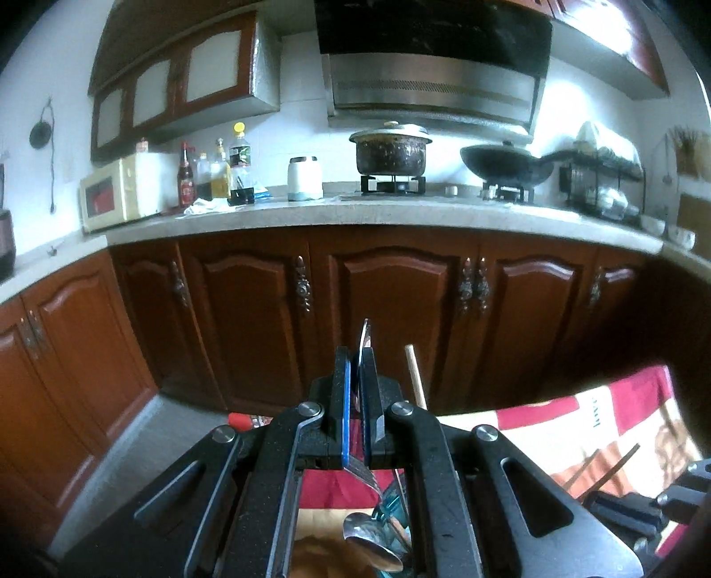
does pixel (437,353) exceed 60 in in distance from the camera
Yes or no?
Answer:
no
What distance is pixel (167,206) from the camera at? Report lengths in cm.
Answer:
98.9 cm from the camera.
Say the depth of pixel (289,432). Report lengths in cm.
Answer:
It's roughly 6.8 cm from the lens.
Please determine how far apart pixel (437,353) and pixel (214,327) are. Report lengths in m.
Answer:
My estimate is 0.663 m.
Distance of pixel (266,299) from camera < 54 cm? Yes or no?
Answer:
no
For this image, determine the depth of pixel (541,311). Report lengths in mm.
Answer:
Somewhere near 623 mm.
